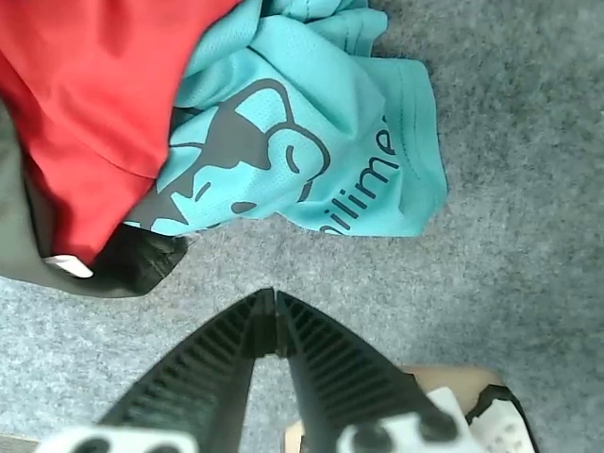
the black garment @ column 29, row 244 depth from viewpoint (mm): 159
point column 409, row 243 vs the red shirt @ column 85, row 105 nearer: red shirt @ column 85, row 105
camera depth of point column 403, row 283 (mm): 223
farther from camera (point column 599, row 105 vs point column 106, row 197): point column 599, row 105
